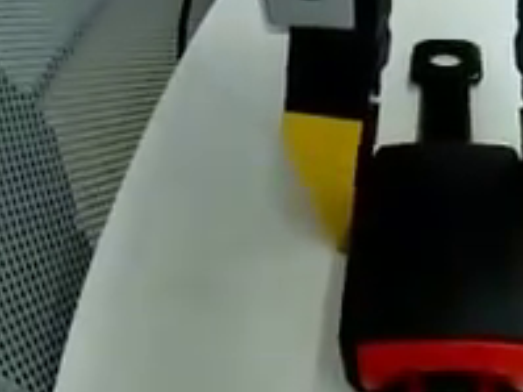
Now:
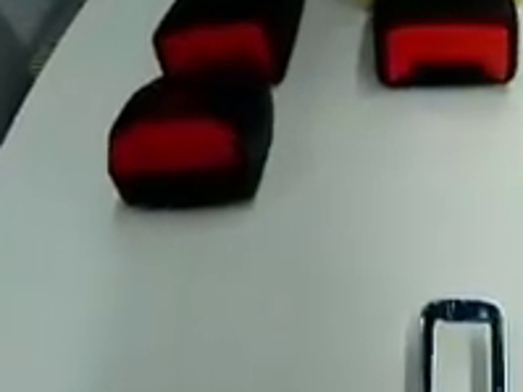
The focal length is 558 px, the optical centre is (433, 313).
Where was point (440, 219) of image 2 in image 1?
out of view
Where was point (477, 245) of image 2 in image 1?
out of view
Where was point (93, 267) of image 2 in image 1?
out of view
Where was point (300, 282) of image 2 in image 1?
out of view
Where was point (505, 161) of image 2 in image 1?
out of view
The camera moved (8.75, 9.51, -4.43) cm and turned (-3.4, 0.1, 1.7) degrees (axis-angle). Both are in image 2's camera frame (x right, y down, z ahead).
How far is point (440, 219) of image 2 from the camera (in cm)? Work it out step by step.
In image 1: out of view, so can't triangulate
Depth by eye ≈ 17.3 cm
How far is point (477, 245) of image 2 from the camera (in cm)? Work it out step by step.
In image 1: out of view, so can't triangulate
Depth by eye ≈ 16.9 cm
